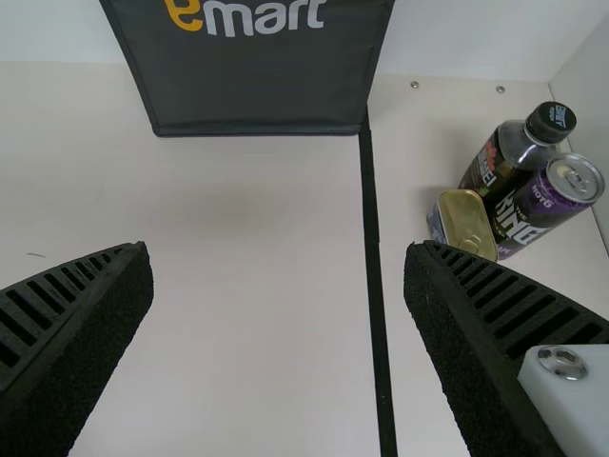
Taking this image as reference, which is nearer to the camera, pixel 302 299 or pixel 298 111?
pixel 302 299

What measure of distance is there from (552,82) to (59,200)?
0.75 m

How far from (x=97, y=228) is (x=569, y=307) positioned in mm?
497

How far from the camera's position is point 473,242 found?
425 millimetres

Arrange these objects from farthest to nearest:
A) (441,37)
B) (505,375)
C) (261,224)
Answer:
(441,37), (261,224), (505,375)

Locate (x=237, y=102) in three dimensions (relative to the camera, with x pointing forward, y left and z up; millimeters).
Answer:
(467, 85, 157)

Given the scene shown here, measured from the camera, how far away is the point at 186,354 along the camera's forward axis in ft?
1.33

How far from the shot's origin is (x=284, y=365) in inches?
15.91

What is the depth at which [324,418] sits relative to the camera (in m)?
0.38

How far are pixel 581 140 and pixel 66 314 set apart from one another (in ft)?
2.16

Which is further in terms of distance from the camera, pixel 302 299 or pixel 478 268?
pixel 302 299

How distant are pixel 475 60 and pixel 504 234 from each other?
309mm

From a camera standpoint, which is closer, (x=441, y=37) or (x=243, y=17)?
(x=243, y=17)

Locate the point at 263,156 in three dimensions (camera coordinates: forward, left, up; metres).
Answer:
(0.518, 0.058, 0.098)

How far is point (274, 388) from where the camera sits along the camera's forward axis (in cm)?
39.4

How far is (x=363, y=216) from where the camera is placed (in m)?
0.49

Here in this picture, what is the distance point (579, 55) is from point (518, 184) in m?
0.30

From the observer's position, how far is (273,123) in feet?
1.69

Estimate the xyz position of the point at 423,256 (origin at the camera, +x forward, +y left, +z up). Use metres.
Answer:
(0.104, -0.033, -0.008)

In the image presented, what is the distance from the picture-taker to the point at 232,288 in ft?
1.44

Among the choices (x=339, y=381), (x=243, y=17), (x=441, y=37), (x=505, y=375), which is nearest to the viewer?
(x=505, y=375)

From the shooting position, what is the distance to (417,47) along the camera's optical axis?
551 millimetres

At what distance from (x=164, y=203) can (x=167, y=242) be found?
0.06 metres
